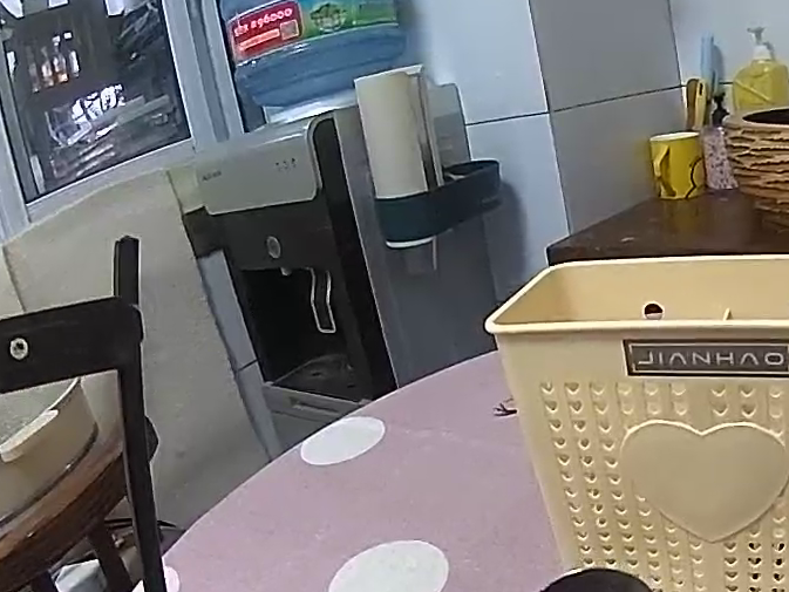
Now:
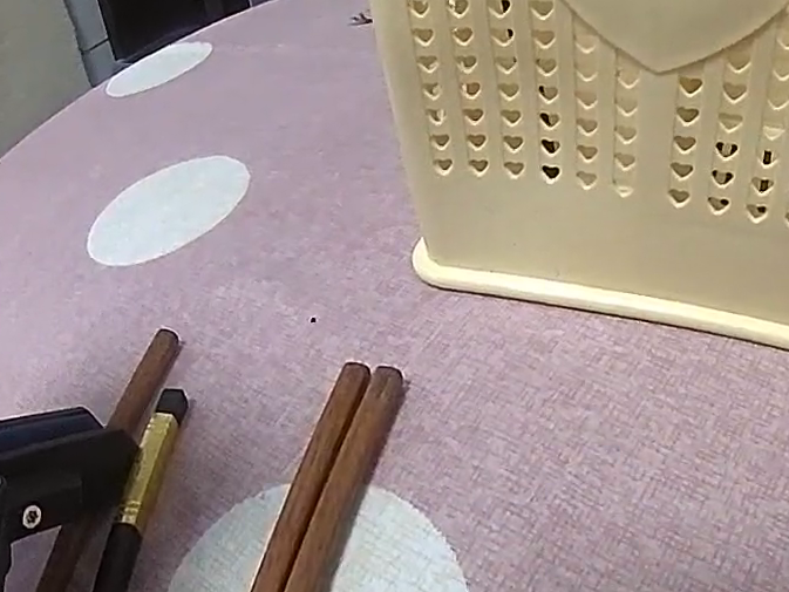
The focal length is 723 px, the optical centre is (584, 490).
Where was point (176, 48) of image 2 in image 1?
[354, 421]
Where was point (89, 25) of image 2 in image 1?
[239, 346]
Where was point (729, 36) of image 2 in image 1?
[746, 521]
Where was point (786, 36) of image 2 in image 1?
[776, 516]
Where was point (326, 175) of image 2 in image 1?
[505, 565]
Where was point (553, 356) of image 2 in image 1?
out of view
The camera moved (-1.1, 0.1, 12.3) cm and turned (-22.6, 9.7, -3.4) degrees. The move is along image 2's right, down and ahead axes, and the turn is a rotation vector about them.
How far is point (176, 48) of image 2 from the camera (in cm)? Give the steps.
Match in image 1: (354, 421)
Lens distortion: too large to triangulate
Depth ≈ 33.1 cm
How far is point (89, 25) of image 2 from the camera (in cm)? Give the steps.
Match in image 1: (239, 346)
Lens distortion: too large to triangulate
Depth ≈ 67.5 cm
